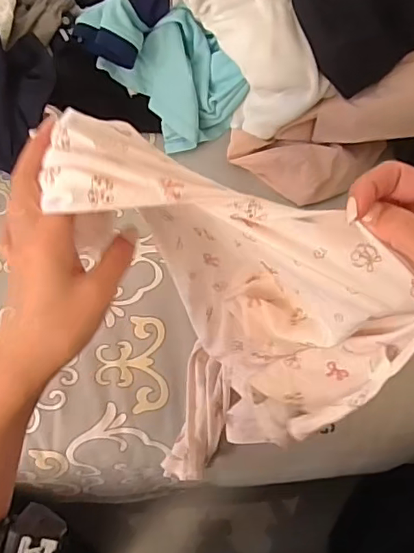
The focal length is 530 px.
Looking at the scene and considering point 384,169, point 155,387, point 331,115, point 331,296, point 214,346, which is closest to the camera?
point 384,169

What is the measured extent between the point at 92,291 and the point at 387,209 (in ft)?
0.586

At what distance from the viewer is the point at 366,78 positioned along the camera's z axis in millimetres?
596

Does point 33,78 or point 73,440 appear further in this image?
point 33,78

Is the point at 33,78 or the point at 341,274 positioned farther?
the point at 33,78

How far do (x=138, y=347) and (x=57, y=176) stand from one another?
292 millimetres

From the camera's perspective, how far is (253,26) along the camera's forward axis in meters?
0.607

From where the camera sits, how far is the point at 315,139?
656mm

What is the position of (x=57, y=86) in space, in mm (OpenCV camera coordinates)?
(-188, -239, 657)

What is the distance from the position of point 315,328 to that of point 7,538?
23.9 centimetres

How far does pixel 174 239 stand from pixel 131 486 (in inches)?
12.78

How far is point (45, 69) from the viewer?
2.187 ft

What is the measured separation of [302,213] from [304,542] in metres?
1.084

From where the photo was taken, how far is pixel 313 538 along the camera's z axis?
3.885 ft

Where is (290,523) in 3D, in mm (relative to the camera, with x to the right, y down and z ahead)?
(188, 561, 1225)

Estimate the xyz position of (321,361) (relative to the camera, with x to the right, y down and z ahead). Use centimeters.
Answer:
(8.5, 6.3, 39.9)

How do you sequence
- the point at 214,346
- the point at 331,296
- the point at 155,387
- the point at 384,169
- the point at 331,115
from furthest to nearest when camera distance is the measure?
1. the point at 331,115
2. the point at 155,387
3. the point at 214,346
4. the point at 331,296
5. the point at 384,169

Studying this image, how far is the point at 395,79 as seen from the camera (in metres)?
0.593

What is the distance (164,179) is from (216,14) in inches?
15.58

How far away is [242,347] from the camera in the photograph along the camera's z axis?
492 mm

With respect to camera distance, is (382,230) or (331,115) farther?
(331,115)

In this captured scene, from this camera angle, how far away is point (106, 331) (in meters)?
0.589

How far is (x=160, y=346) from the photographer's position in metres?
0.578
